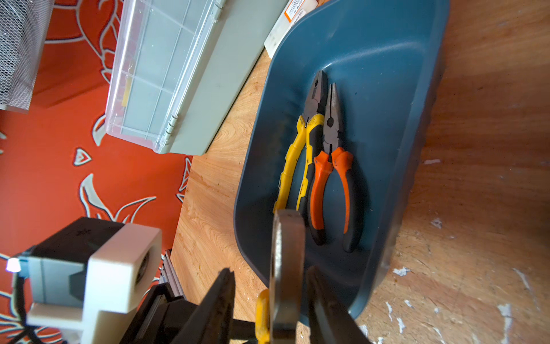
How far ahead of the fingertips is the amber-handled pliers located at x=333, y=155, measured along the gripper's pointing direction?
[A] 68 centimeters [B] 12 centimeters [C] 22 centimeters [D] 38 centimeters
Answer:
[B]
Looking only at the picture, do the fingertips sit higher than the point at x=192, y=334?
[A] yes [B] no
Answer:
[A]
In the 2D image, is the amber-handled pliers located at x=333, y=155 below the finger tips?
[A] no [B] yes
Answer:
[A]
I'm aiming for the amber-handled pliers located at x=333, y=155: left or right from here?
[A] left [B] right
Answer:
[B]
